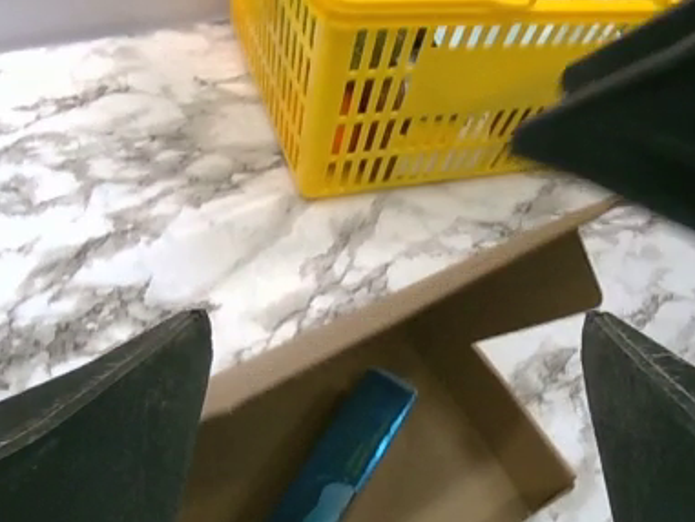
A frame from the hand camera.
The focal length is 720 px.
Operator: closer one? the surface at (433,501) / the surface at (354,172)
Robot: The surface at (433,501)
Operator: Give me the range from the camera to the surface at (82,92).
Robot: 67.8 centimetres
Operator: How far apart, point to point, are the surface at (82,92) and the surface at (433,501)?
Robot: 47.5 centimetres
